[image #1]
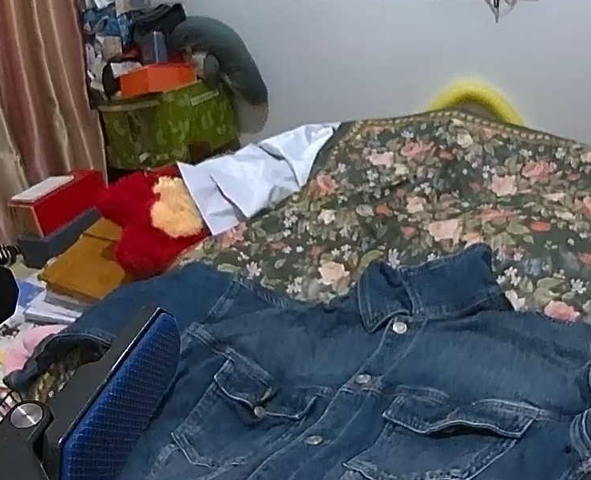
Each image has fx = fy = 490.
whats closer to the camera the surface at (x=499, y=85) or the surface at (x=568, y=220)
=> the surface at (x=568, y=220)
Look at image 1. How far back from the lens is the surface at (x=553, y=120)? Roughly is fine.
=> about 1.6 m
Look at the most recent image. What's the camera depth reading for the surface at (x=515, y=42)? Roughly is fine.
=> about 1.5 m
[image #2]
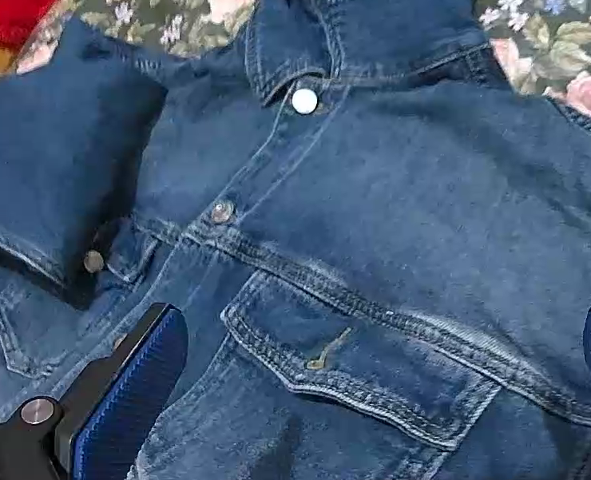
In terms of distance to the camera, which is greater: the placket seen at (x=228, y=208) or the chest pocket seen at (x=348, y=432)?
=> the placket
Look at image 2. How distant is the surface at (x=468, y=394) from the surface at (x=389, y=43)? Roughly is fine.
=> about 0.2 m
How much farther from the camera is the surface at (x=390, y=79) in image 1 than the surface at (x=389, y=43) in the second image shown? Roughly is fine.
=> 1.5 m
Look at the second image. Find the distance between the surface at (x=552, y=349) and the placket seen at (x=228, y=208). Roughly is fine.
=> about 0.2 m
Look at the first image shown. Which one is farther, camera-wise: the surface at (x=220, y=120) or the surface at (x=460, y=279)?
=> the surface at (x=220, y=120)
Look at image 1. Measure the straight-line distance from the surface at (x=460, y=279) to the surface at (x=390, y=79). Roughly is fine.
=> about 1.4 m
